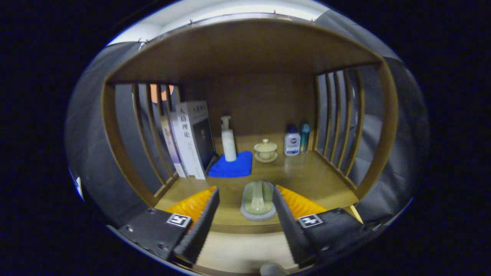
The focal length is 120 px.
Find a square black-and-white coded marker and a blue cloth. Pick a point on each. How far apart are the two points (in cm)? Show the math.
Square black-and-white coded marker: at (309, 220), depth ≈ 5.7 cm
Blue cloth: at (236, 169), depth ≈ 38.8 cm
Difference in the image plane ≈ 9.4 cm
Depth difference = 38.8 - 5.7 = 33.1 cm
Straight-line distance = √(difference in the image plane² + depth difference²) = √(9.4² + 33.1²) = 34.4 cm
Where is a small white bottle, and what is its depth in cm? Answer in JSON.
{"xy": [292, 137], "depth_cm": 44.1}
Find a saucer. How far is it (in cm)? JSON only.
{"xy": [258, 158], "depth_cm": 45.3}
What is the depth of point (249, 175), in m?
0.374
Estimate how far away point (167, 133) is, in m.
0.304
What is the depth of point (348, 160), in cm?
24.7
